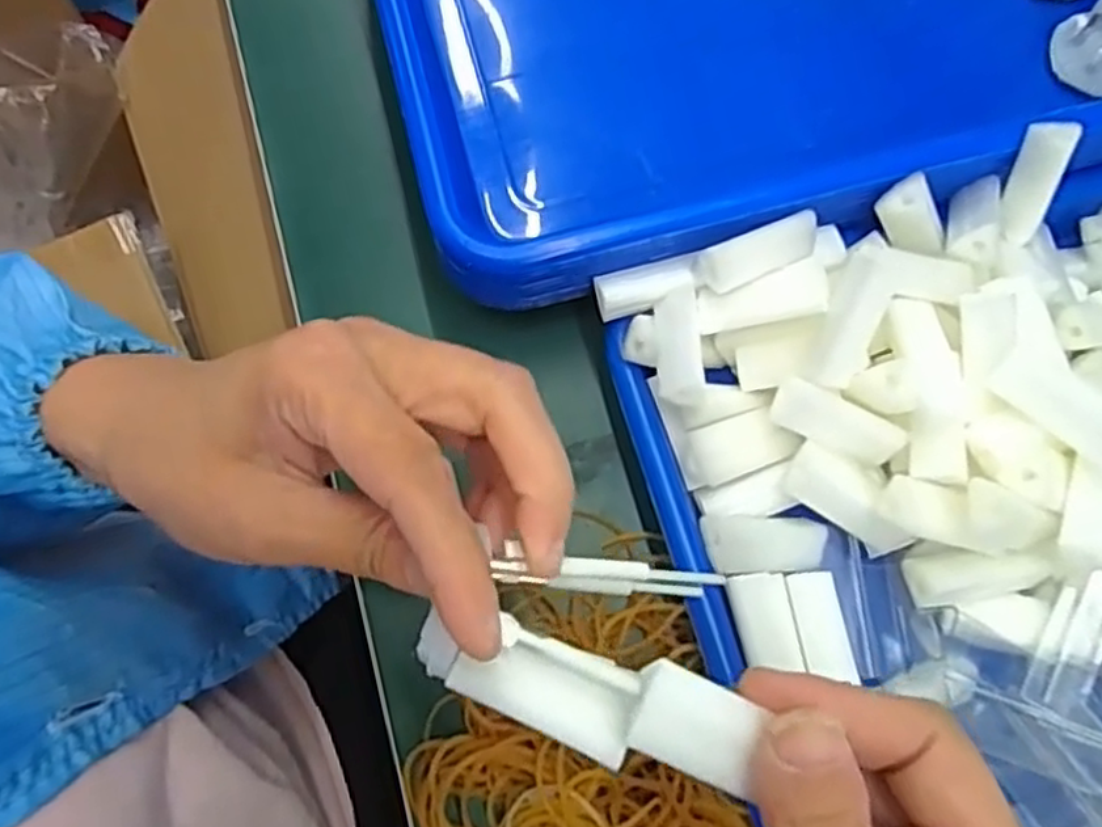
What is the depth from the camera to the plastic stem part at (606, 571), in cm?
22.8
